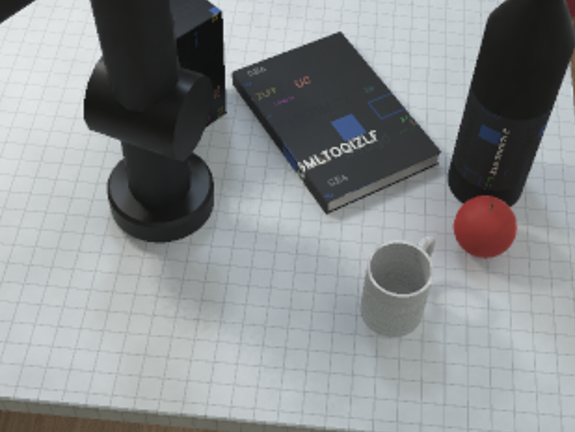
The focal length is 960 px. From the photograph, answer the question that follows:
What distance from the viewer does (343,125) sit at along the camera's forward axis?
111.9cm

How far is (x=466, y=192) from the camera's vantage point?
3.501ft

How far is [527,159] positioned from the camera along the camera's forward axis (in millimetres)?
1014

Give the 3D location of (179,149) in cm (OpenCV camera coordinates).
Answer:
(-10.3, -6.3, 92.8)

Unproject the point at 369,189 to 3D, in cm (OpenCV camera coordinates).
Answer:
(9.3, -3.0, 108.1)

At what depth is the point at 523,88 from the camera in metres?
0.92

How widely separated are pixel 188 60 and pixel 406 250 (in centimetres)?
31.1

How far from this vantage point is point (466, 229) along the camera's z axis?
1004mm

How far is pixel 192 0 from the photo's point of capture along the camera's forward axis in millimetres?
1032

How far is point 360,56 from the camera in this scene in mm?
1187

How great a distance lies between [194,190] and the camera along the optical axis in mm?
1041

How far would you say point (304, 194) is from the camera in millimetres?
1086

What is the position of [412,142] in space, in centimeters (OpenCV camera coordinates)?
(14.4, -8.5, 110.7)
